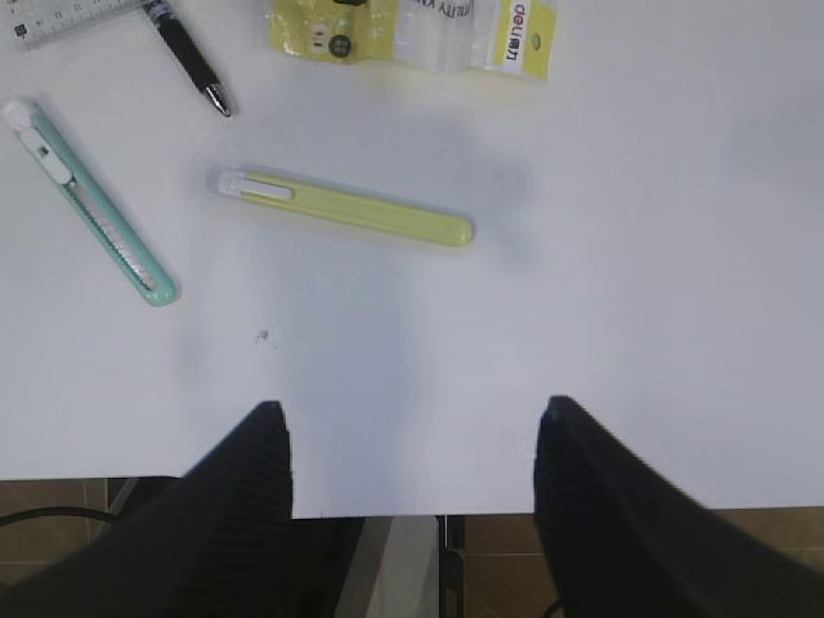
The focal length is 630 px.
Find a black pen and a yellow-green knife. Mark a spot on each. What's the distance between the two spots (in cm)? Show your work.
Black pen: pixel (193, 58), depth ≈ 31.7 cm
Yellow-green knife: pixel (292, 196), depth ≈ 31.4 cm
Offset in the image plane ≈ 8.5 cm
Depth offset = 31.7 - 31.4 = 0.3 cm
Straight-line distance = √(offset in the image plane² + depth offset²) = √(8.5² + 0.3²) = 8.5 cm
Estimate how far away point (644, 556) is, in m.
0.07
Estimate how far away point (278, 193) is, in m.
0.31
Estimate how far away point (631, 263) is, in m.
0.32
